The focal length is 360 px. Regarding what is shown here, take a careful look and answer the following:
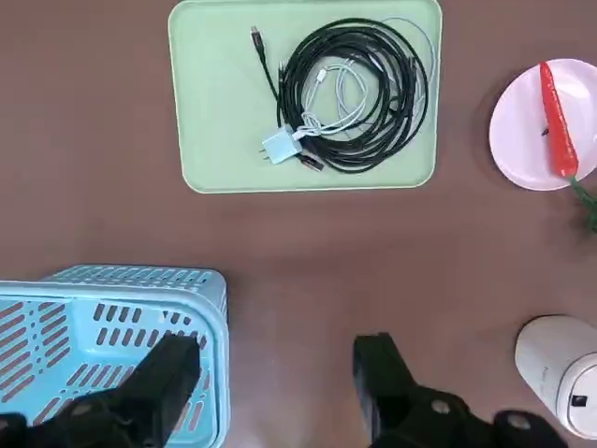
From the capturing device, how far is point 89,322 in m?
0.607

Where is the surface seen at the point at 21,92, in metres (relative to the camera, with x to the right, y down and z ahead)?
(-0.403, -0.193, 0.529)

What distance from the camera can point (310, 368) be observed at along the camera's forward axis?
2.055ft

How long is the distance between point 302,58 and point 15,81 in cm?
41.7

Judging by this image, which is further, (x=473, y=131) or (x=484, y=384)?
(x=484, y=384)

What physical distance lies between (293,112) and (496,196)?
1.110 feet

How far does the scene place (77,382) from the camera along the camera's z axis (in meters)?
0.563

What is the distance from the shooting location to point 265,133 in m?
0.539

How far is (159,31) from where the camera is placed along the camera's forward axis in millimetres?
510

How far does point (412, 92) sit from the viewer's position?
0.504 metres

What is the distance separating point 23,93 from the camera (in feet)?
1.736

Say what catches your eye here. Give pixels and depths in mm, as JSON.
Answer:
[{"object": "pale green tray", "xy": [224, 110], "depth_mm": 532}]

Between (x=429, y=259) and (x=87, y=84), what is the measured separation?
1.913 ft

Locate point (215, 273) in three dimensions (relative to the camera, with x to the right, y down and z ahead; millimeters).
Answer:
(-129, 78, 567)

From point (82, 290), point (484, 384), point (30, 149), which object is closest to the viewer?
point (82, 290)

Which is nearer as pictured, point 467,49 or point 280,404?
point 467,49

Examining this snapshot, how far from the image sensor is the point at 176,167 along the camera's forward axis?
551 millimetres

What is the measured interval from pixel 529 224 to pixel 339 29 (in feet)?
1.368
